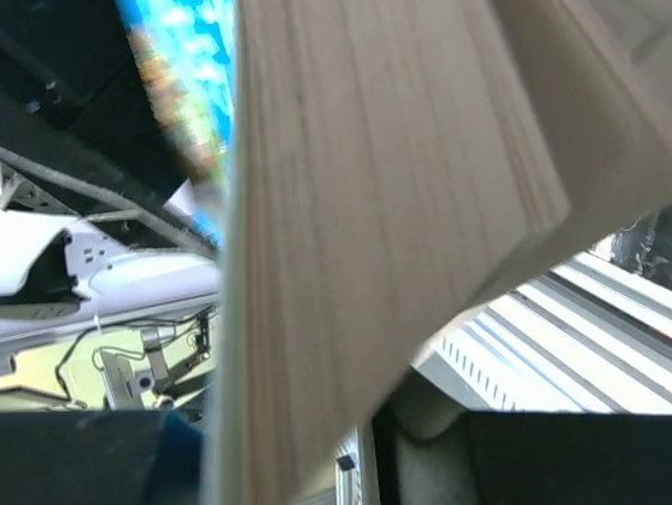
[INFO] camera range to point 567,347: 322 mm
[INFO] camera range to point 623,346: 283 mm
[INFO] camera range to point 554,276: 328 mm
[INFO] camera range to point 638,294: 269 mm
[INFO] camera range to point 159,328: 845 mm
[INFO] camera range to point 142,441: 77 mm
